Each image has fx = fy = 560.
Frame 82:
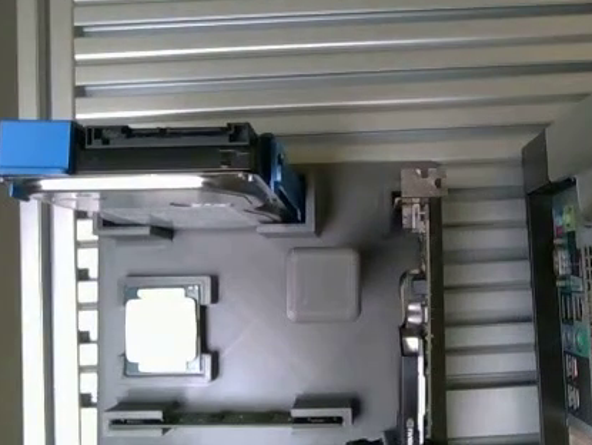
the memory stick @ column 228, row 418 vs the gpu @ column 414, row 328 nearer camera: The gpu.
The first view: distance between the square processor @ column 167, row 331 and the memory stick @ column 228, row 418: 6.4 centimetres.
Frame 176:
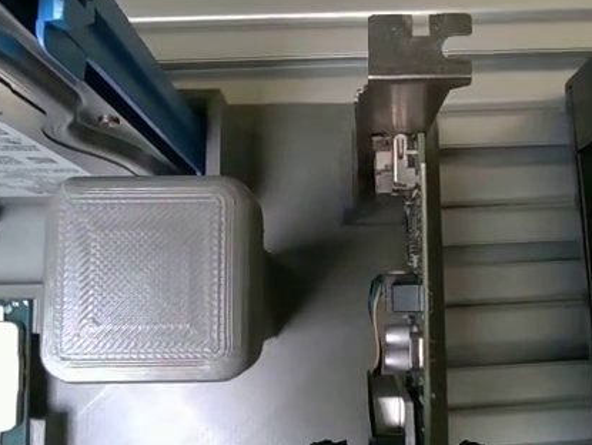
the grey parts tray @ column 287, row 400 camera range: 21.1 centimetres.
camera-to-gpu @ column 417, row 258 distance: 14.4 centimetres.
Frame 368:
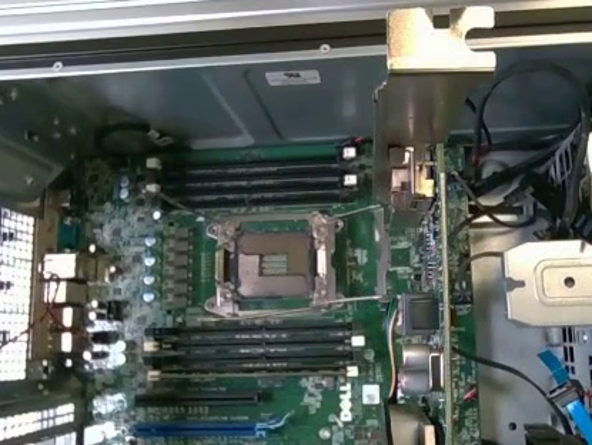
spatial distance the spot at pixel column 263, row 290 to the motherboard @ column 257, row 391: 7.2 centimetres.
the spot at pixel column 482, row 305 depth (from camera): 39.4 centimetres.
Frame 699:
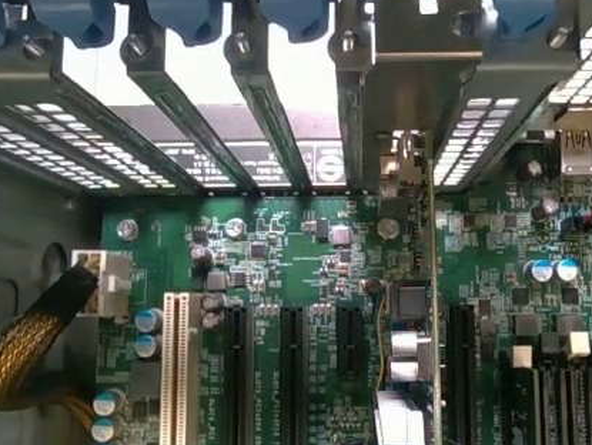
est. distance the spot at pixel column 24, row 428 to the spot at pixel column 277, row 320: 8.9 centimetres.
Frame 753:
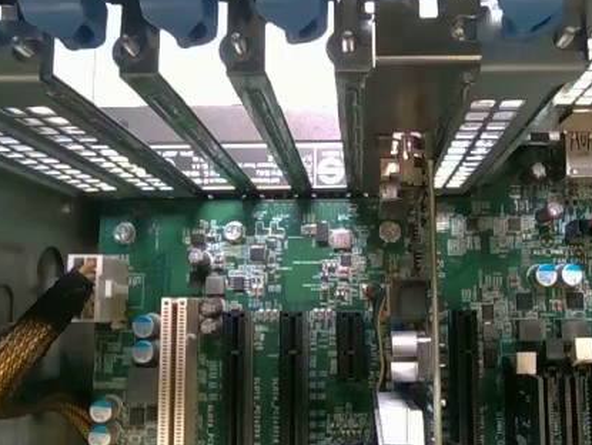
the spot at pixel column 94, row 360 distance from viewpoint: 21.3 centimetres.
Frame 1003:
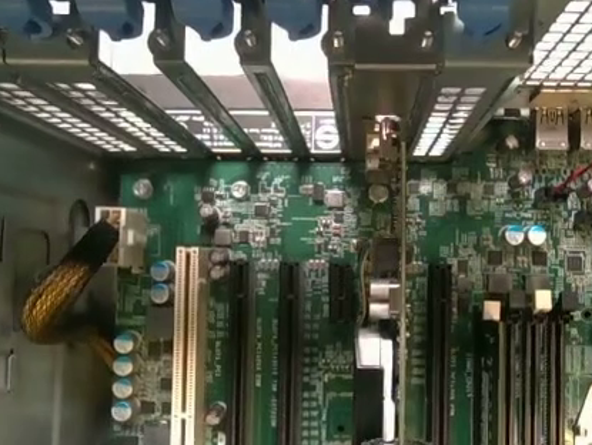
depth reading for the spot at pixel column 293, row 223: 24.0 centimetres.
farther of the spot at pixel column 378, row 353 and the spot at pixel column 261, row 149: The spot at pixel column 261, row 149.
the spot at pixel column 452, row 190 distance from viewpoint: 23.4 centimetres.
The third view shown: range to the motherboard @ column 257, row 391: 39.6 centimetres.
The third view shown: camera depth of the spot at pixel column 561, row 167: 37.5 centimetres.
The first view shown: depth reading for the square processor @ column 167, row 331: 34.7 centimetres.
